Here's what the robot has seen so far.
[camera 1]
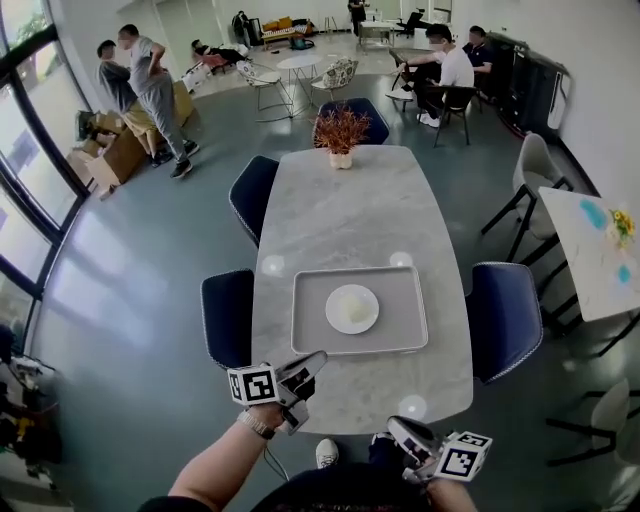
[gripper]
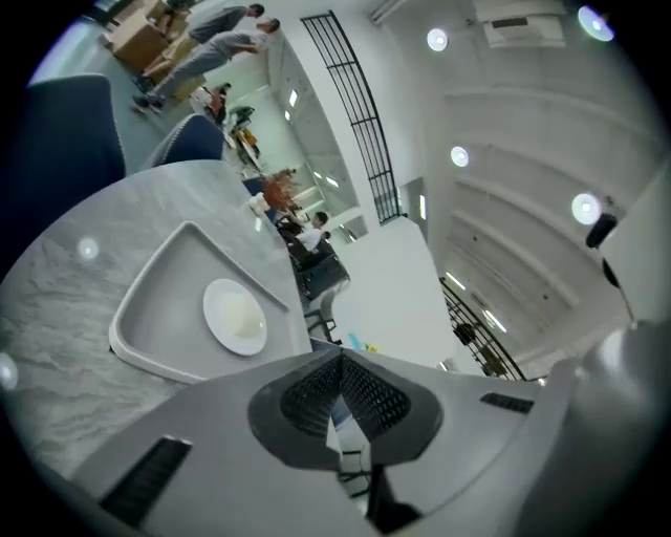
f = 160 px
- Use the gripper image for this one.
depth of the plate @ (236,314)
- around 27 cm
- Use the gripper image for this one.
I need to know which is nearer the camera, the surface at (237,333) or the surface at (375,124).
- the surface at (237,333)
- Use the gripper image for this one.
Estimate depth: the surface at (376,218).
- around 453 cm
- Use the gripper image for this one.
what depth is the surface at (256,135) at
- around 385 cm
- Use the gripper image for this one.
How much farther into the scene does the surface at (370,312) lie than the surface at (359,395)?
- around 299 cm
